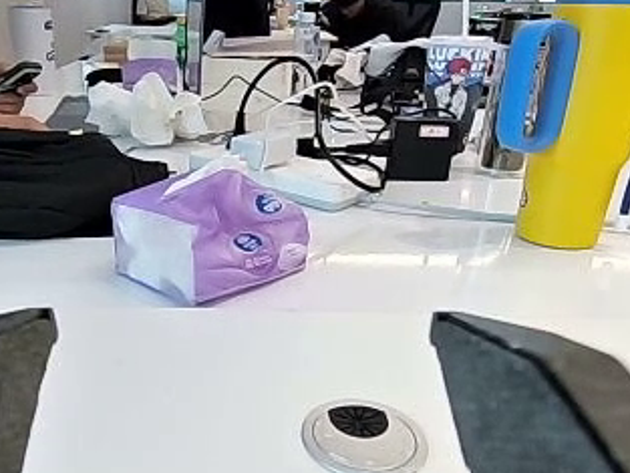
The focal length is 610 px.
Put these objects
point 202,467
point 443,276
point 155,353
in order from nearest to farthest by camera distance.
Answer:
point 202,467 < point 155,353 < point 443,276

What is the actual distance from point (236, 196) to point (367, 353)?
15.5cm

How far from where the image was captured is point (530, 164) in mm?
576

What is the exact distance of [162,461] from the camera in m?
0.26

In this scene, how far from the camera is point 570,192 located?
55.8 cm

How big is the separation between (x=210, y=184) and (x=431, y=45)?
0.56 metres

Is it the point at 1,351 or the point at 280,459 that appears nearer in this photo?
the point at 1,351

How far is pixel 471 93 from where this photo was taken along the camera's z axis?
0.88 meters

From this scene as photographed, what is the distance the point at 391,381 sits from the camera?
342mm

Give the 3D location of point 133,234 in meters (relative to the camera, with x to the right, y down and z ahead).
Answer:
(-0.133, -0.002, 0.435)

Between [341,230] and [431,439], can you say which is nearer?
[431,439]

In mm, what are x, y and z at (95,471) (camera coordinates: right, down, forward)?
(-95, 103, 249)

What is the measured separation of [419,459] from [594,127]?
363 mm

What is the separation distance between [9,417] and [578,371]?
7.2 centimetres

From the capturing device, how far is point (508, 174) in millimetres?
814

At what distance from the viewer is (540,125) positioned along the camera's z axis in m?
0.54

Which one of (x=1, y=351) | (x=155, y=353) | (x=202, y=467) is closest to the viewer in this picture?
(x=1, y=351)

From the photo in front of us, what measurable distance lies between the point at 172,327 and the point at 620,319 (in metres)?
0.31

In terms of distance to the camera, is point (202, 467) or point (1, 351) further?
point (202, 467)

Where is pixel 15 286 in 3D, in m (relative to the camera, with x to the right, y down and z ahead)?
(-0.218, 0.036, 0.418)

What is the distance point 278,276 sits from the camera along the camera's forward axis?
1.529ft

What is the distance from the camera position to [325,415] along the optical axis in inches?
11.87

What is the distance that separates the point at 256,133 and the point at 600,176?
0.34 m
